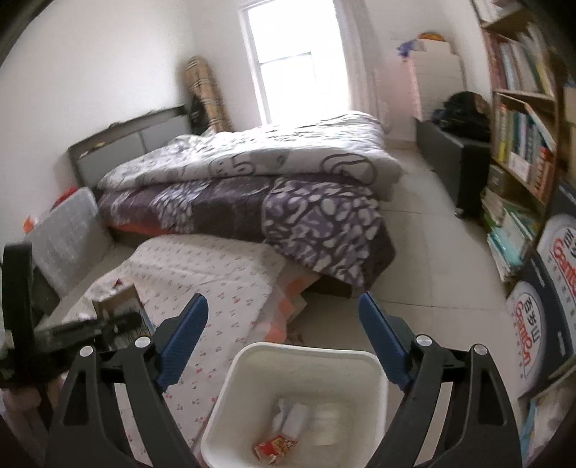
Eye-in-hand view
<question>depth from camera for the spot at pixel (327, 253)
[A] 0.88 metres
[B] 0.49 metres</question>
<answer>[B]</answer>
<question>depth from camera for the spot at pixel (411, 189)
[A] 1.21 metres
[B] 2.60 metres</question>
<answer>[A]</answer>
<question>depth from camera for the spot at pixel (137, 305)
[A] 0.06 metres
[B] 0.11 metres
[C] 0.19 metres</question>
<answer>[C]</answer>
<question>depth from camera for the spot at pixel (99, 216)
[A] 2.47 metres
[B] 1.18 metres</question>
<answer>[B]</answer>
<question>depth from camera for the spot at pixel (384, 80)
[A] 0.80 metres
[B] 3.29 metres
[C] 1.62 metres</question>
<answer>[C]</answer>
<question>depth from camera for the spot at pixel (386, 89)
[A] 1.15 metres
[B] 1.68 metres</question>
<answer>[B]</answer>
